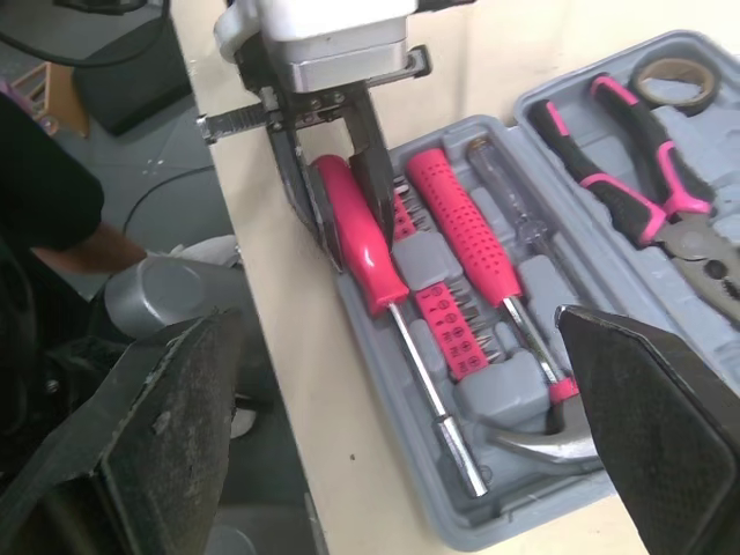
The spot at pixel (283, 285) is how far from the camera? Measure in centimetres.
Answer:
26
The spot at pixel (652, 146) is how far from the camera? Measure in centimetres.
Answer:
24
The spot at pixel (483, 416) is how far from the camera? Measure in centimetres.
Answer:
20
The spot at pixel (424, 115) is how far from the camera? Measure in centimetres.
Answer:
30
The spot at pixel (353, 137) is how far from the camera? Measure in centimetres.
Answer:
21
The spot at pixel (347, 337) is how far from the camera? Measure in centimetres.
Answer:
24
